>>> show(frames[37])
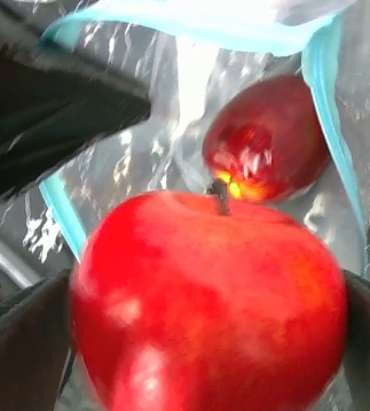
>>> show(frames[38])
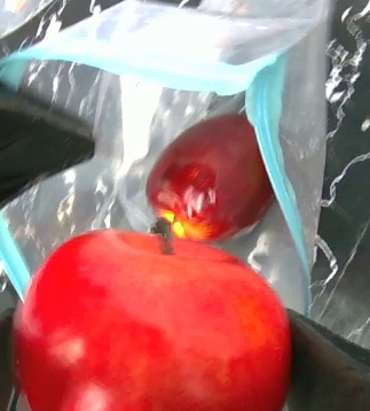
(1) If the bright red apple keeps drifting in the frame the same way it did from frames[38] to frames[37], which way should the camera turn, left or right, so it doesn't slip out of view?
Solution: Right
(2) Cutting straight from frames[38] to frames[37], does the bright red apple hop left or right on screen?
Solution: Right
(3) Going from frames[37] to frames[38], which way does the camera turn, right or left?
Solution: Right
